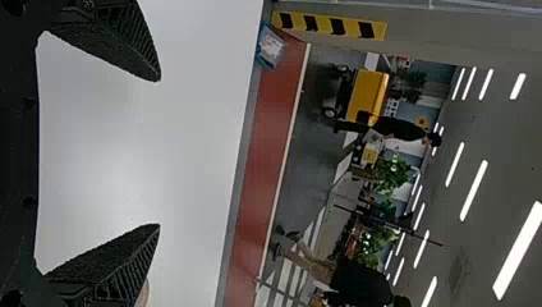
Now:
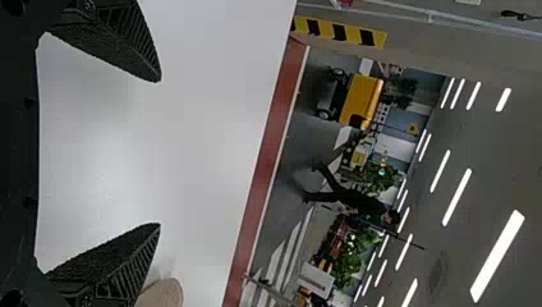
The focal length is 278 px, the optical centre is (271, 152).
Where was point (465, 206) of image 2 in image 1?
[483, 199]
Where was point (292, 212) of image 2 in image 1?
[303, 213]
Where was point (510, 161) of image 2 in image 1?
[529, 150]
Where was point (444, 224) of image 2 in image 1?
[461, 219]
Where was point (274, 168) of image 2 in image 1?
[281, 168]
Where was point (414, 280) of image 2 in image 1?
[434, 279]
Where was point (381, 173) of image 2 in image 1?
[393, 169]
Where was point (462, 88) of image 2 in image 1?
[473, 78]
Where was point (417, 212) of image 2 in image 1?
[433, 208]
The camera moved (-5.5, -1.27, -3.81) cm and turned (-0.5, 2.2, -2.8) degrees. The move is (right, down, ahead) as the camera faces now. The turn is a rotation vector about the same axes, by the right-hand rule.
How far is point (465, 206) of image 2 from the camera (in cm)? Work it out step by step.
In image 1: (483, 199)
Lens distortion: small
Without the rotation = (483, 199) rotated by (0.5, -2.2, 2.8) degrees = (464, 205)
Shift in x = 464 - 465 = -1 px, too small to triangulate
Depth ≈ 490.1 cm
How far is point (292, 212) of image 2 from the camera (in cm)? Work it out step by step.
In image 1: (303, 213)
Lens distortion: small
Without the rotation = (303, 213) rotated by (0.5, -2.2, 2.8) degrees = (289, 211)
Shift in x = 289 - 292 = -3 px, too small to triangulate
Depth ≈ 470.3 cm
